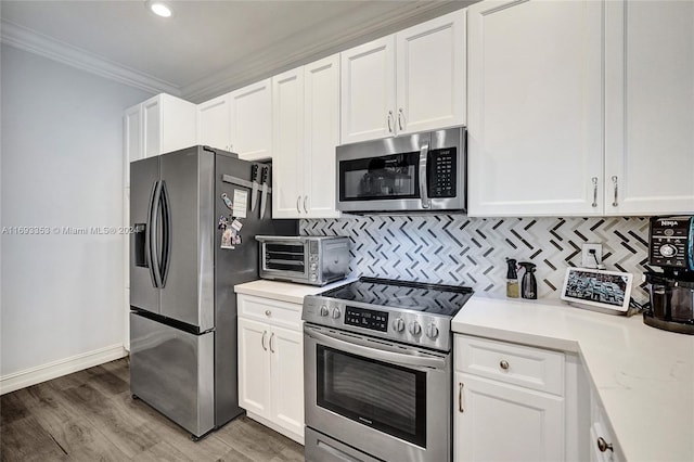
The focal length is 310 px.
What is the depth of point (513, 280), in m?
1.71
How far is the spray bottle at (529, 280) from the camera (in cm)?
168.2
